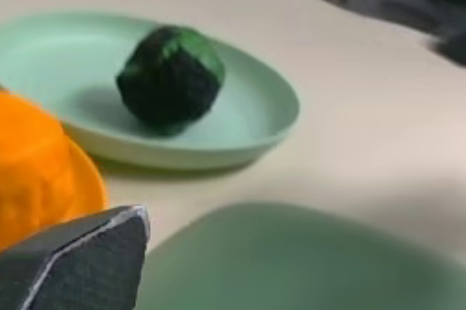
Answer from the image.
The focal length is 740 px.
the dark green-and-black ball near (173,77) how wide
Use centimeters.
Approximately 5.9 cm
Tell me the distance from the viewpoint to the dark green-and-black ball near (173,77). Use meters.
Approximately 0.406 m
